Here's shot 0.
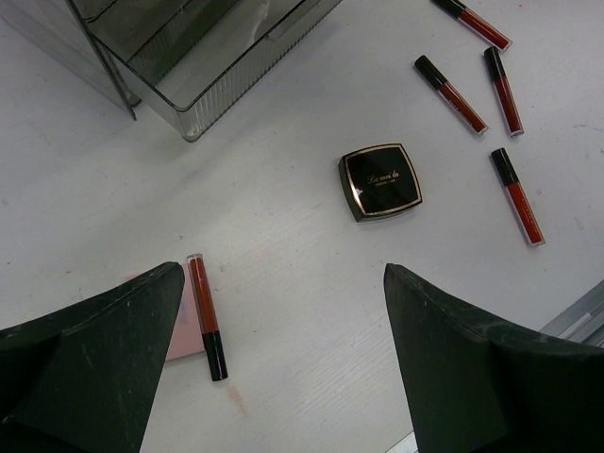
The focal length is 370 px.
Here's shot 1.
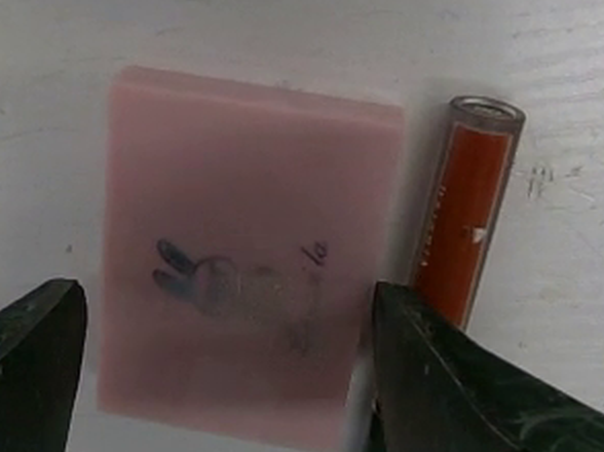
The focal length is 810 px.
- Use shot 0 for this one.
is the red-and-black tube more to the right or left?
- Left
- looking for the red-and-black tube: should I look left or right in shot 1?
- Right
